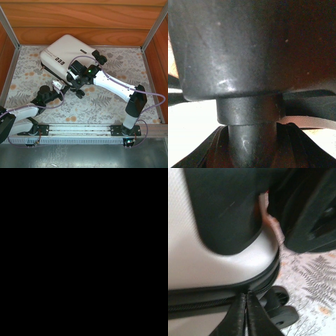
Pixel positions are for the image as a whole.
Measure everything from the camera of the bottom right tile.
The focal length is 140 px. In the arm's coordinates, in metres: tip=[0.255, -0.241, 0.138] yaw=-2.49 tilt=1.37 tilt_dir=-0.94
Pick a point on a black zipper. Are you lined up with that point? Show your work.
Black zipper: pixel (183, 305)
Going straight down, the gripper lands at: (245, 298)
Offset right in the image: about -0.042 m
Offset up in the image: about -0.004 m
Image right, in the arm's axes = (cos(yaw), sin(yaw)) = (cos(-2.49), sin(-2.49)) = (-0.795, -0.606)
Image up, in the arm's axes = (-sin(yaw), cos(yaw)) = (0.606, -0.795)
Move = offset right * image right + offset up * image up = -0.042 * (-0.795, -0.606) + (-0.004) * (0.606, -0.795) = (0.031, 0.029) m
Target = tip + move = (0.255, -0.241) + (0.031, 0.029) = (0.286, -0.212) m
Length of the move = sqrt(0.031^2 + 0.029^2) = 0.042 m
Lined up (within 0.02 m)? 0.042 >= 0.02, so no
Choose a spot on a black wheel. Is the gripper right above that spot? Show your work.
Black wheel: pixel (280, 308)
Going straight down, the gripper lands at: (245, 298)
Offset right in the image: about 0.053 m
Offset up in the image: about 0.040 m (measured in the arm's xy plane; from this camera angle, the point appears below the landing spot)
Image right, in the arm's axes = (cos(yaw), sin(yaw)) = (cos(-2.49), sin(-2.49)) = (-0.795, -0.606)
Image up, in the arm's axes = (-sin(yaw), cos(yaw)) = (0.606, -0.795)
Move = offset right * image right + offset up * image up = 0.053 * (-0.795, -0.606) + 0.040 * (0.606, -0.795) = (-0.018, -0.064) m
Target = tip + move = (0.255, -0.241) + (-0.018, -0.064) = (0.237, -0.305) m
Length of the move = sqrt((-0.018)^2 + (-0.064)^2) = 0.066 m
Lined up (within 0.02 m)? 0.066 >= 0.02, so no
